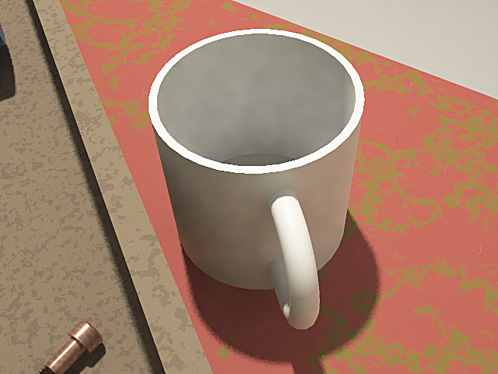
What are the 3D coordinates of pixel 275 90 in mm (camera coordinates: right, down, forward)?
(12, -43, 250)

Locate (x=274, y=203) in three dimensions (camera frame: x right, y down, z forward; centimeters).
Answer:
(0.8, 0.6, 18.4)

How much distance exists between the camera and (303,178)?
7.33 inches

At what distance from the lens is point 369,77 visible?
32.3 cm

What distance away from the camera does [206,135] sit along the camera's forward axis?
260 mm

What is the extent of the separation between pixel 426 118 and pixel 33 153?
0.209 m

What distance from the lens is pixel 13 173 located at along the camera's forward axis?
11.10 inches

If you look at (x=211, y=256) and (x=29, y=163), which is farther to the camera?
(x=29, y=163)

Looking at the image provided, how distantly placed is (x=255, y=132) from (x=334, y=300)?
0.090 m

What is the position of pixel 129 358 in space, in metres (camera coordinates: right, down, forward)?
(-0.047, 0.067, 0.217)

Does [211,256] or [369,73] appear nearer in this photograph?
[211,256]

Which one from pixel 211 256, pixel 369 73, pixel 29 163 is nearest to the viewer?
pixel 211 256

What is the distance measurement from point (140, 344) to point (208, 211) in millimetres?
63

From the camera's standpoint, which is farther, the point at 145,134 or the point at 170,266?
the point at 145,134

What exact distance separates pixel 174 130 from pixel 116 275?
2.67 inches

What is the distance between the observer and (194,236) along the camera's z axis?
224 mm

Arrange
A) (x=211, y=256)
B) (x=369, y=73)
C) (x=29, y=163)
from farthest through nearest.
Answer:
(x=369, y=73)
(x=29, y=163)
(x=211, y=256)

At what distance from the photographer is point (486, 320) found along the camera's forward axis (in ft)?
0.736

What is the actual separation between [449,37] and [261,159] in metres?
1.516

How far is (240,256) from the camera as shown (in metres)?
0.219

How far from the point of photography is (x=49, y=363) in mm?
207

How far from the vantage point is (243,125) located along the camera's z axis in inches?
10.50

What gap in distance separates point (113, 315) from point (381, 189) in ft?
0.450
